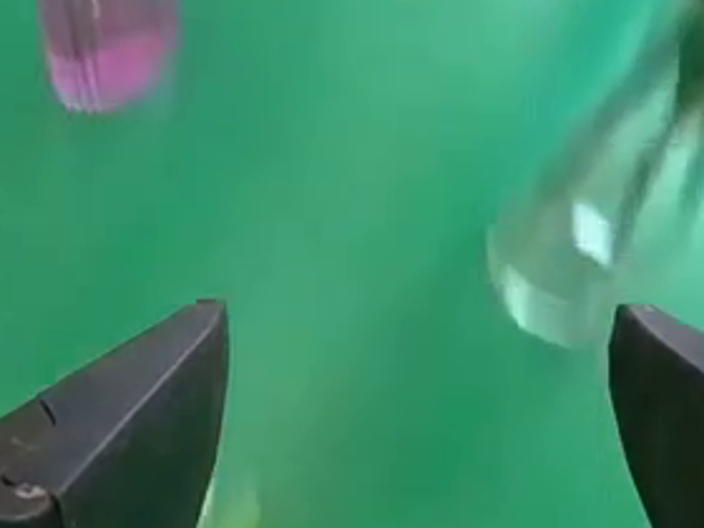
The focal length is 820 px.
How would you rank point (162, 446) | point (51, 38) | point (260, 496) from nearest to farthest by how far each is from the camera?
point (162, 446)
point (260, 496)
point (51, 38)

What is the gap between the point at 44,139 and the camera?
1.028 ft

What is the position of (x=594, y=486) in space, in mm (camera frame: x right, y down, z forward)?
(80, 73, 279)

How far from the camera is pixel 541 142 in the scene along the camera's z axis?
360 mm

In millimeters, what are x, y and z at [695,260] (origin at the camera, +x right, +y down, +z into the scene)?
(140, -2, 339)

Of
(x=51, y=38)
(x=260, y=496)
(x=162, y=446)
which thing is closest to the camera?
(x=162, y=446)

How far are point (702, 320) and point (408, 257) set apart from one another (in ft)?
0.386

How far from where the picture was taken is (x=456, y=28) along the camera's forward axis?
1.280 feet

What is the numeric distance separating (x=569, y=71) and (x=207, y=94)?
17.4cm

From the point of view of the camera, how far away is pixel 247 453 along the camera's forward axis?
0.263 m

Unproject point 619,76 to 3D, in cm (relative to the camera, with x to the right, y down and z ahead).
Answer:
(12.9, -9.1, 39.2)

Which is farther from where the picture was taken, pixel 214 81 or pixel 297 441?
pixel 214 81

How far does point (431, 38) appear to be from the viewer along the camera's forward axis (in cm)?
38.4

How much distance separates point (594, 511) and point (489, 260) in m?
0.097

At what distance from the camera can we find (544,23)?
15.91 inches

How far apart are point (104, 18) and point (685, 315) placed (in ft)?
0.827

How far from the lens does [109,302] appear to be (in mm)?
282

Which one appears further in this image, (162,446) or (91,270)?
(91,270)

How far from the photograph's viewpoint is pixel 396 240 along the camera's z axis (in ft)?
1.042

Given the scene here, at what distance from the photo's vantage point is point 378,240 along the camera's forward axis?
316mm

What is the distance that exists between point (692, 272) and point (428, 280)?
0.112 metres

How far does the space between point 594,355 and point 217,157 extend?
0.163 meters

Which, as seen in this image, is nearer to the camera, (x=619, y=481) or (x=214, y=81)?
(x=619, y=481)
